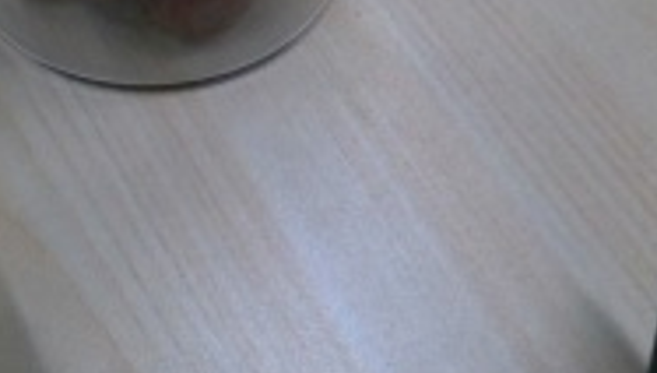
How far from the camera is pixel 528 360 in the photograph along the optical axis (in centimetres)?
10.3

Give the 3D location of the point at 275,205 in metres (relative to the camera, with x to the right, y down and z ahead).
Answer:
(-0.008, 0.003, 0.109)

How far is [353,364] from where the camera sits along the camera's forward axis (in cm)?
10.0

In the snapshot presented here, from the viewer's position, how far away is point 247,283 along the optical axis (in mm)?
103

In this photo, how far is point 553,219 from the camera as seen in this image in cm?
11.5

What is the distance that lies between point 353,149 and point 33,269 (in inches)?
1.94

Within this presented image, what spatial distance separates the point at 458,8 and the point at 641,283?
0.170 ft

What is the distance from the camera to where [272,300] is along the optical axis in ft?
0.34

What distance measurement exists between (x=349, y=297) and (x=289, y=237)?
1.2cm

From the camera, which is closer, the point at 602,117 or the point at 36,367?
the point at 36,367

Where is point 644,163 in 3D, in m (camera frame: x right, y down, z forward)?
(0.046, -0.003, 0.122)

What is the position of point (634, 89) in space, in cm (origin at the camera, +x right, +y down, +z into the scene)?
(4.7, -1.5, 12.9)

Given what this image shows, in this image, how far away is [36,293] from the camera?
9.7cm

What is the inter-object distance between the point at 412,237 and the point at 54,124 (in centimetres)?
5.5

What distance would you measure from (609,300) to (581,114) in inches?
1.20

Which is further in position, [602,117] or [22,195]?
[602,117]

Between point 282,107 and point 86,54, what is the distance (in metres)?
0.03

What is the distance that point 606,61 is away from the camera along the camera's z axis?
0.13 meters

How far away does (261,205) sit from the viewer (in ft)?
0.36

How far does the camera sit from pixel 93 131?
11.1 cm
